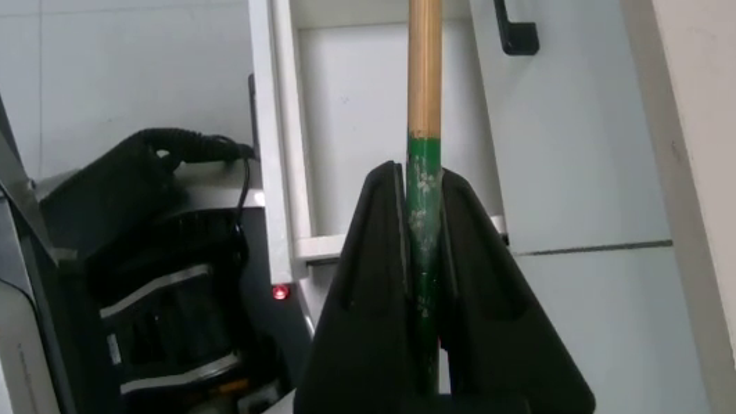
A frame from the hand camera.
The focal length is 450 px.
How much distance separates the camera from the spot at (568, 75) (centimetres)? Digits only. 28.3
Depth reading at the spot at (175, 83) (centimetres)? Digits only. 94.6
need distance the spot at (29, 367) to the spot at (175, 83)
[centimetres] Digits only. 81.5
